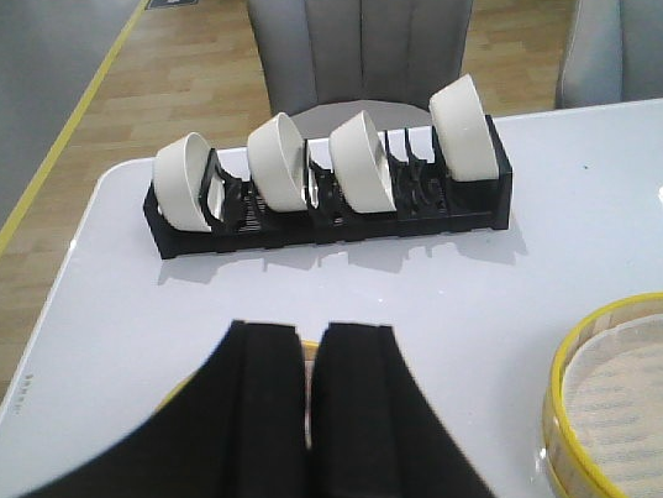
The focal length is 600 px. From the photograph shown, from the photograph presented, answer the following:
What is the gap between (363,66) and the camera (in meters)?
1.452

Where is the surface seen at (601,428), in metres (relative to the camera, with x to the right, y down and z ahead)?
(0.202, 0.133, 0.468)

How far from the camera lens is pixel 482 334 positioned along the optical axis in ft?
1.906

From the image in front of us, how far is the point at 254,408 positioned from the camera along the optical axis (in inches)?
3.49

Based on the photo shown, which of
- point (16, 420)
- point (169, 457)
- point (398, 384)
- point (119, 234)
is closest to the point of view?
point (169, 457)

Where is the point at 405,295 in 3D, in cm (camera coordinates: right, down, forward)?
(7.6, 4.8, 62.5)

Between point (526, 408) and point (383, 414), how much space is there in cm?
47.1

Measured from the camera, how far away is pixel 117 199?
797 mm

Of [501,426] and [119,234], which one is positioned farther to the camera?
[119,234]

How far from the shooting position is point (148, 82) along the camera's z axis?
112.25 inches

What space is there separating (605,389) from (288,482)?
477 mm

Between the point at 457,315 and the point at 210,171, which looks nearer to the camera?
the point at 457,315

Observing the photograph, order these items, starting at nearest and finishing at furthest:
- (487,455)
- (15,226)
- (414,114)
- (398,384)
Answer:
(398,384), (487,455), (414,114), (15,226)

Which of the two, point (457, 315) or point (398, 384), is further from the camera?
point (457, 315)

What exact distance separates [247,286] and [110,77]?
8.647 ft

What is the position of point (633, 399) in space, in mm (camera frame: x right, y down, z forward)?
(232, 116, 482)

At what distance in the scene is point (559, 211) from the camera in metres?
0.696

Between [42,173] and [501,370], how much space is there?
7.300 feet

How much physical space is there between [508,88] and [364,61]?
49.19 inches

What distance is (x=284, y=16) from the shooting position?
132.9 centimetres

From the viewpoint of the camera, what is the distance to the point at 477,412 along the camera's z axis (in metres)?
0.522

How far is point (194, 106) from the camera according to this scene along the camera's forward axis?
262.8 cm

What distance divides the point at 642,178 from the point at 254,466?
2.470 ft
